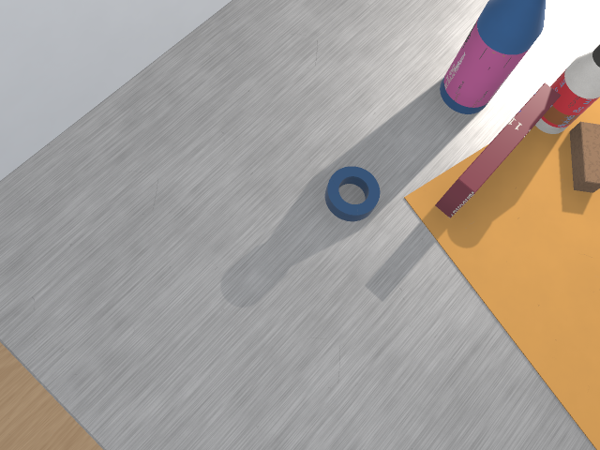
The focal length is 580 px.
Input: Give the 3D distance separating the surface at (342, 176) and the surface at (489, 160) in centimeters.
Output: 14.8cm
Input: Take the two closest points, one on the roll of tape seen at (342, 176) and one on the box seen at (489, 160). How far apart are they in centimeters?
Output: 6.4cm
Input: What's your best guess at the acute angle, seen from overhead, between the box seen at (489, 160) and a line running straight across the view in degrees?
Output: 48 deg
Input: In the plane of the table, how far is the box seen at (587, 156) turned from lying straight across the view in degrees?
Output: 84 deg
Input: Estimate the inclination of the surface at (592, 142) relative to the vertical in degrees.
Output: 90 deg
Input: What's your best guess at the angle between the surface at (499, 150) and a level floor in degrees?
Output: 0 deg
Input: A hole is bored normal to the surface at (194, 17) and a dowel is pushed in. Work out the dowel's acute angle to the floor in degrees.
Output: 0 deg
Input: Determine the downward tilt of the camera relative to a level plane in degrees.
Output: 69 deg
